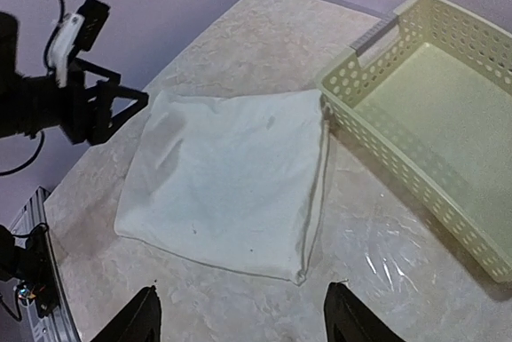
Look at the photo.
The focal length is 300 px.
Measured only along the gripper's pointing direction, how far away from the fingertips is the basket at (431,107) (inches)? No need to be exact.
About 10 inches.

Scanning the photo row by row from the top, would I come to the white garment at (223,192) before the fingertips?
Yes.

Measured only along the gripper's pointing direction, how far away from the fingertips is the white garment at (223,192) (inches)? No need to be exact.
About 9 inches.

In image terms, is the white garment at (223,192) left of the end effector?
Yes.

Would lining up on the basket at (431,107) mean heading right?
Yes.

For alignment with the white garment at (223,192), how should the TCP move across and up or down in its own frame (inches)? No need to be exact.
Left: 1 inch / down: 4 inches.

